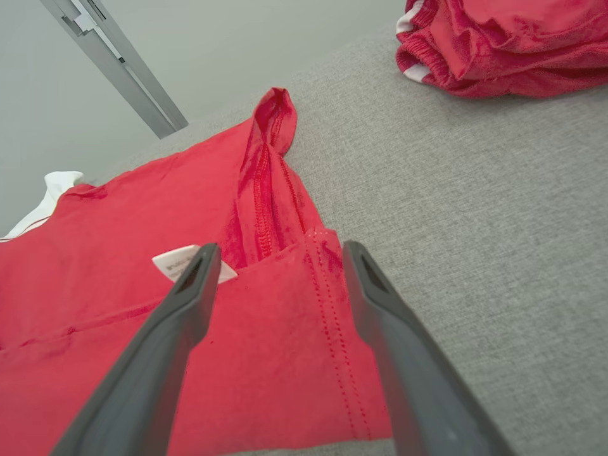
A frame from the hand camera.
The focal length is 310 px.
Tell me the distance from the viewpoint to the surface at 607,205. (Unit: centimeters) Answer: 14.6
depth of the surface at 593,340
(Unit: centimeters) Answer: 12.1
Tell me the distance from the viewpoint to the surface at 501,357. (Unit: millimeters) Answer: 126
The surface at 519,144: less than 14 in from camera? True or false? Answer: True
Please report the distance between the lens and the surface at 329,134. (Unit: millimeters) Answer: 234
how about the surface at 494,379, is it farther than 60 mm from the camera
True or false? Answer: True
